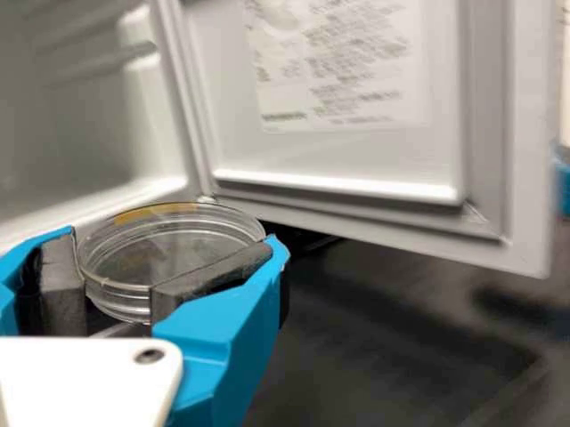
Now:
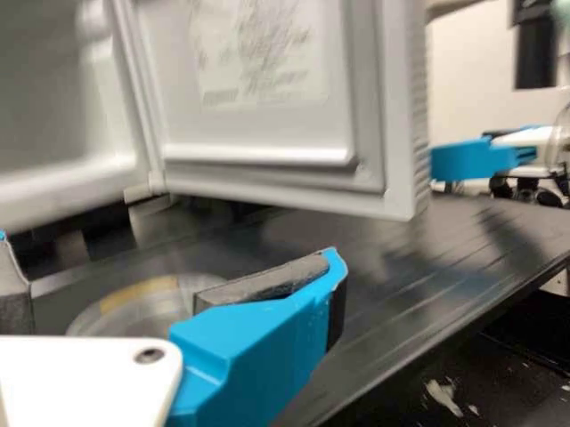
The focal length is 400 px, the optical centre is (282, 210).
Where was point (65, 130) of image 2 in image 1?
[110, 144]
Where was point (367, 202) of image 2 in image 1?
[478, 250]
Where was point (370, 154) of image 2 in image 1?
[485, 194]
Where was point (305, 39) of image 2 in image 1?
[400, 51]
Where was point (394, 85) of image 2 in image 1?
[529, 113]
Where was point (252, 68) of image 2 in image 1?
[326, 84]
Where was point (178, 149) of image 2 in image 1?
[233, 170]
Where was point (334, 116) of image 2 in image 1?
[437, 146]
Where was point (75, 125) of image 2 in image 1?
[120, 140]
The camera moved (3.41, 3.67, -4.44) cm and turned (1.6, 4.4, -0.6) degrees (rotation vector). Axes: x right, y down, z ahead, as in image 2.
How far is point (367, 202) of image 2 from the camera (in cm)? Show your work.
In image 1: (478, 250)
Lens distortion: small
Without the rotation = (478, 250) rotated by (-1.6, -4.4, 0.6) degrees = (441, 262)
Shift in x = 441 − 367 = 74 px
Pixels from centre = 441 − 282 = 159 px
Depth = (focal length × move right − pixels from centre × move ahead) ÷ shift = (400 × 3.41 − 159 × (-4.44)) ÷ 74 = (1364 − (-705.96)) ÷ 74 = 2069.96 ÷ 74 = 28.0 cm
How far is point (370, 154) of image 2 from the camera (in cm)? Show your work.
In image 1: (485, 194)
Lens distortion: small
Without the rotation = (485, 194) rotated by (-1.6, -4.4, 0.6) degrees = (448, 207)
Shift in x = 448 − 370 = 78 px
Pixels from centre = 448 − 282 = 166 px
Depth = (focal length × move right − pixels from centre × move ahead) ÷ shift = (400 × 3.41 − 166 × (-4.44)) ÷ 78 = (1364 − (-737.04)) ÷ 78 = 2101.04 ÷ 78 = 26.9 cm
